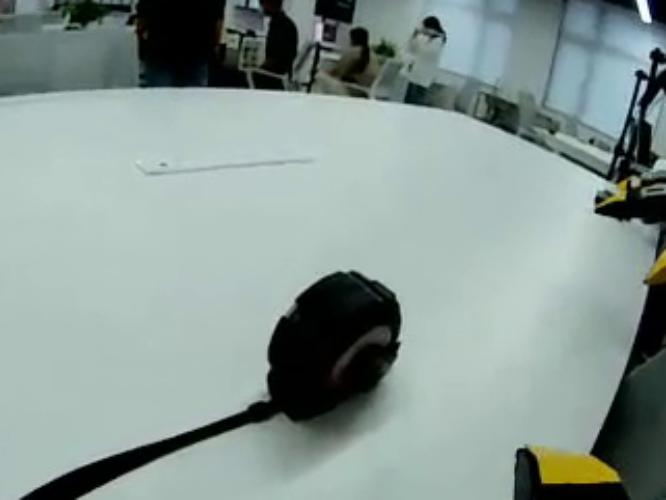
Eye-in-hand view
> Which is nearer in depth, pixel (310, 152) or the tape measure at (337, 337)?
tape measure at (337, 337)
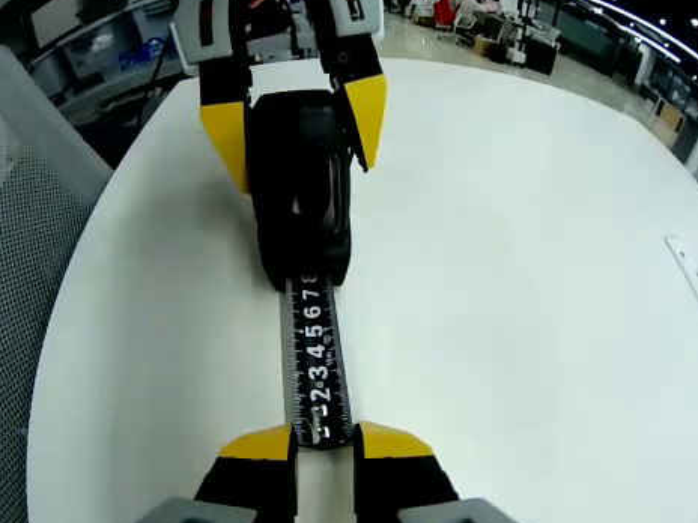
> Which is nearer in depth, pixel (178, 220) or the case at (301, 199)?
case at (301, 199)
